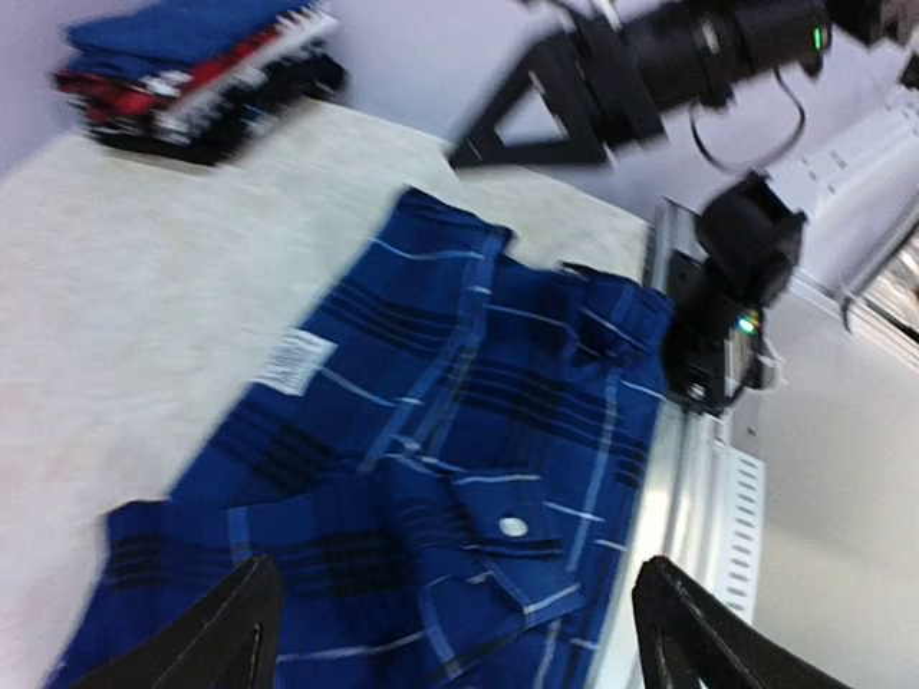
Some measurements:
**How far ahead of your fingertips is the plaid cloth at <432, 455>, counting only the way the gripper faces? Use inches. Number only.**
7

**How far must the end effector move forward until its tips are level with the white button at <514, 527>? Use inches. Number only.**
5

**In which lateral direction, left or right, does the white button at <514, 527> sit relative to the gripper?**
right

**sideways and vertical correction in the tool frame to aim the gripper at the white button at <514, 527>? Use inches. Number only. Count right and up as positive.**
[1, -4]

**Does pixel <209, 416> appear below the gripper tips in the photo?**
nope

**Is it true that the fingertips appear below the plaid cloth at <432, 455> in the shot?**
yep

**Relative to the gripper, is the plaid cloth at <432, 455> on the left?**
yep

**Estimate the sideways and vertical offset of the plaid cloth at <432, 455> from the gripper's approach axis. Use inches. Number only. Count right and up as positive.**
[-1, -4]

